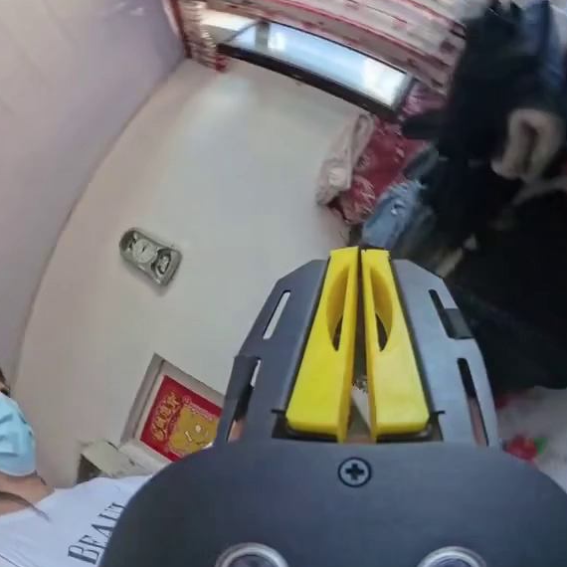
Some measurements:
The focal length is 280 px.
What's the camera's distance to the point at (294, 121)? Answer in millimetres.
The camera sees the point at (294, 121) at a depth of 2135 millimetres.
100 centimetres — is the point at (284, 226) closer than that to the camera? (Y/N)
N
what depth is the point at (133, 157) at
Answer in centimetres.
The distance from the camera to the point at (133, 157) is 220 centimetres.
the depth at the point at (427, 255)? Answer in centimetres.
The camera sees the point at (427, 255) at a depth of 103 centimetres.
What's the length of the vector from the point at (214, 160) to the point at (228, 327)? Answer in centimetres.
The point at (228, 327) lies at a distance from the point at (214, 160) of about 134 centimetres.
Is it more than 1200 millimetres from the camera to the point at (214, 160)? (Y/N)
Y
